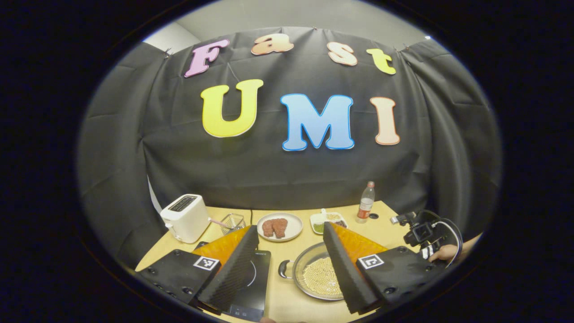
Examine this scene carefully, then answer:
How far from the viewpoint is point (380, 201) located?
0.762 meters

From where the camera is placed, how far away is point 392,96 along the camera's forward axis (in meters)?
0.617

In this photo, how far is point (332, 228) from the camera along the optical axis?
0.132m

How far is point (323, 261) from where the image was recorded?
0.372 meters

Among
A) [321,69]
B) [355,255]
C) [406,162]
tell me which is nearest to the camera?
[355,255]

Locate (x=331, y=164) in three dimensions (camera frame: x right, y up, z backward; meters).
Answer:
(0.227, -0.003, -0.709)

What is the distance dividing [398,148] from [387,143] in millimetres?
105

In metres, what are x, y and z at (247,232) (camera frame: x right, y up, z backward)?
(-0.041, -0.080, -0.127)

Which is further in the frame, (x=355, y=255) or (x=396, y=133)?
(x=396, y=133)

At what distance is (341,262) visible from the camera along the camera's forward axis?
0.246ft

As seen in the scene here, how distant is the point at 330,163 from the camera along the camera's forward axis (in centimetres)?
70.8

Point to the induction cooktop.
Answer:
(251, 282)

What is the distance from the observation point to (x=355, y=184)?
0.743 metres

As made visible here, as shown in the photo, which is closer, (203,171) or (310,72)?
(310,72)

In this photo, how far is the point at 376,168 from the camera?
715mm

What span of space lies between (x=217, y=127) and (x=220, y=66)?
0.454 m

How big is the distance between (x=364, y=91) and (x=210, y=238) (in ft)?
3.844

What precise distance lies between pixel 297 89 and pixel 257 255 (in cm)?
83.9
